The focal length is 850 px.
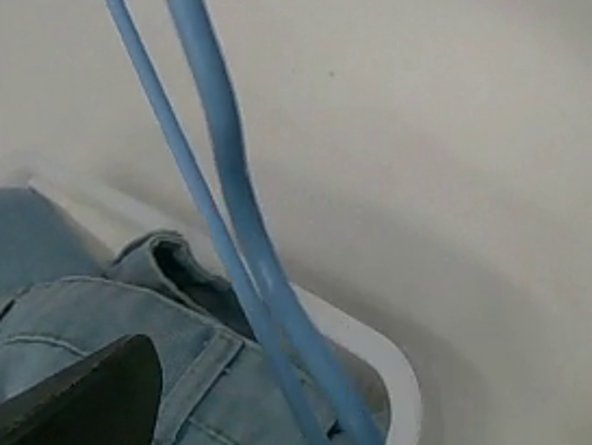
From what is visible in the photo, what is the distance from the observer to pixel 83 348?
365mm

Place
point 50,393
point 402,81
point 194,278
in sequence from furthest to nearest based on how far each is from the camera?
point 402,81
point 194,278
point 50,393

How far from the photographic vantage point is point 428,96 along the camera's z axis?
496mm

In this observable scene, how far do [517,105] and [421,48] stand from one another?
0.077 m

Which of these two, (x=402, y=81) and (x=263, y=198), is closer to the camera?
(x=402, y=81)

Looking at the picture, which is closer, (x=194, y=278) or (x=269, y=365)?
(x=269, y=365)

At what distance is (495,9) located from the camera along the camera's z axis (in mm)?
478

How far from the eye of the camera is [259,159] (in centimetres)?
57.0

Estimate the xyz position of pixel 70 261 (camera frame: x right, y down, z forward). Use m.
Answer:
(-0.114, 0.021, 0.458)

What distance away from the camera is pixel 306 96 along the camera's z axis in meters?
0.555

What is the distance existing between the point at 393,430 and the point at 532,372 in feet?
0.367

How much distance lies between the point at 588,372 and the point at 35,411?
1.142ft

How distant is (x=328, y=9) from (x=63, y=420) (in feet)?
1.556

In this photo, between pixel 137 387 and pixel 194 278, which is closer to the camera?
pixel 137 387

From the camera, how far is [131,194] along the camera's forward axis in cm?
64.1

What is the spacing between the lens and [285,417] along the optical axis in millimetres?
367

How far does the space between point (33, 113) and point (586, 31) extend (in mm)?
470

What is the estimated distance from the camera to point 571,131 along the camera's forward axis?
0.436 m

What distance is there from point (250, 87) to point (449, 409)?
26.2 cm

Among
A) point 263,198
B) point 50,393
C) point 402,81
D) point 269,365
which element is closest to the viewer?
point 50,393

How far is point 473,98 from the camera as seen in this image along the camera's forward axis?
47.7 centimetres

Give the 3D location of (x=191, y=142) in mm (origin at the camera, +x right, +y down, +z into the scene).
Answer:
(-71, -56, 613)

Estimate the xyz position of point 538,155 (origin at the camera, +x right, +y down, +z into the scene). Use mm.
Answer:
(131, -36, 445)
